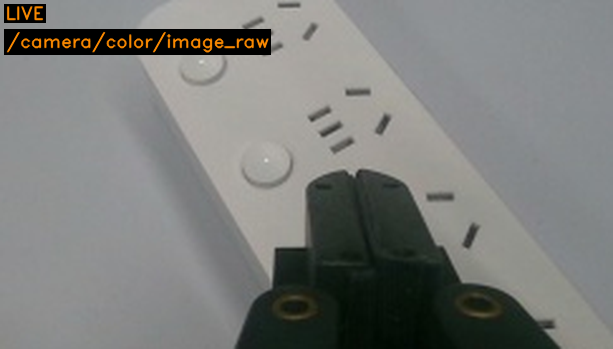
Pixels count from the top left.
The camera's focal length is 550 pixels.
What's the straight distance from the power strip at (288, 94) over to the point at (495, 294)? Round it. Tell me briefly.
Looks like 0.11 m.
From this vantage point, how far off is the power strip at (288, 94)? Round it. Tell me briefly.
About 0.17 m from the camera.
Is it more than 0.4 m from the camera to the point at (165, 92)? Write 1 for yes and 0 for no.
0
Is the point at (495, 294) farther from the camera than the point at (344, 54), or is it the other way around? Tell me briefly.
The point at (344, 54), I'd say.
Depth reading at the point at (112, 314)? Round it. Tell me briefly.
0.17 m, roughly.
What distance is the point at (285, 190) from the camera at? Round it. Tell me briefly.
Roughly 0.16 m.
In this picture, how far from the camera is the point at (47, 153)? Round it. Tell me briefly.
Approximately 0.20 m.
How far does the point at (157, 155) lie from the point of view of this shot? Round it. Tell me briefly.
Looks like 0.20 m.
